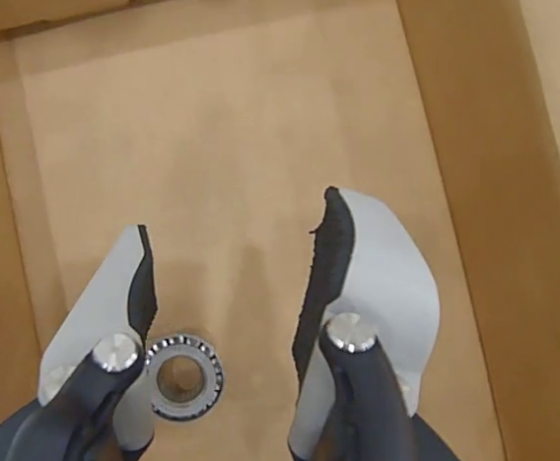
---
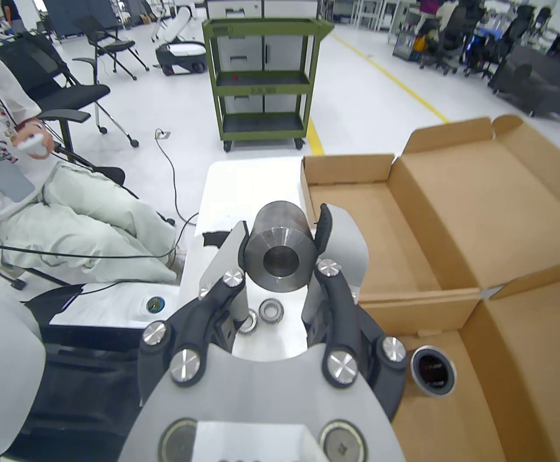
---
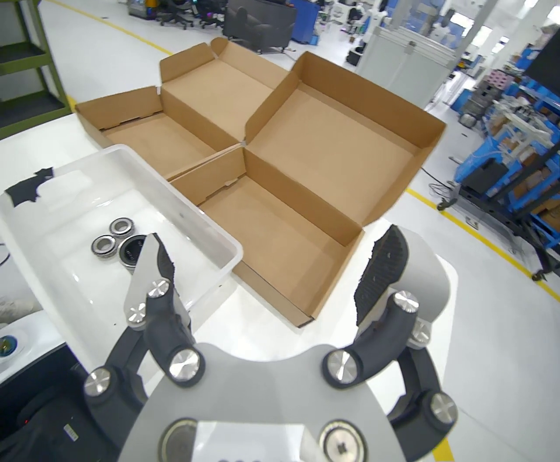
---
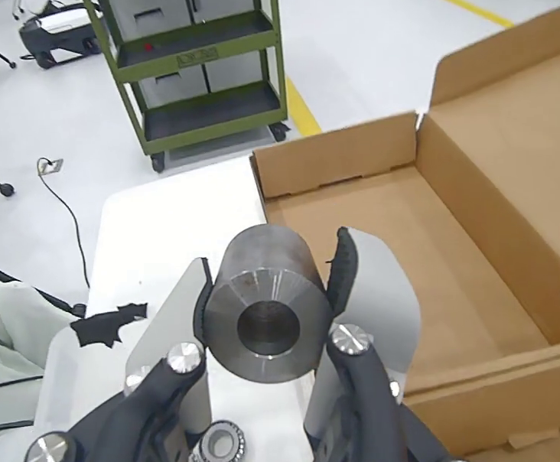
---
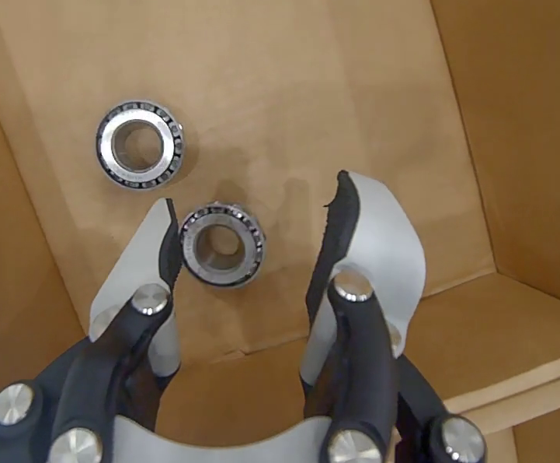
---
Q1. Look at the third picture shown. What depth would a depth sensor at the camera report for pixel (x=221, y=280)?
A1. Roughly 27.4 centimeters

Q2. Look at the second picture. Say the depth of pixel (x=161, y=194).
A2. Roughly 133.0 centimeters

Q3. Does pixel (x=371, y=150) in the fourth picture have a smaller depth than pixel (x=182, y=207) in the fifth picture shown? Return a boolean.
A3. False

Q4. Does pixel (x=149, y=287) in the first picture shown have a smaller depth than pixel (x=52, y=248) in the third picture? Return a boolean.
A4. True

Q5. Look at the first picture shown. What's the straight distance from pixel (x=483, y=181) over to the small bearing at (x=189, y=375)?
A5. Roughly 15.0 centimeters

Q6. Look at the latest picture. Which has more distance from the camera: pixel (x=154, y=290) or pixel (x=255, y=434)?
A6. Pixel (x=255, y=434)

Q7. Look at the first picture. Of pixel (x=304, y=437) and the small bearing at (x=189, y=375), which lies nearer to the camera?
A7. Pixel (x=304, y=437)

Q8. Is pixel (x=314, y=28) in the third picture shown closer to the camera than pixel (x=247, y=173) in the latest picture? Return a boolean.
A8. False

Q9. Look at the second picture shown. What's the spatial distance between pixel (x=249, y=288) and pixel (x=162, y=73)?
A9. Roughly 357.2 centimeters

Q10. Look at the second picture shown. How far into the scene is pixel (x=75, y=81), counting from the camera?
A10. Roughly 149.7 centimeters

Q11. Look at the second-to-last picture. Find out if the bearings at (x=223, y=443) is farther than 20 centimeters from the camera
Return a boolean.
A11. True

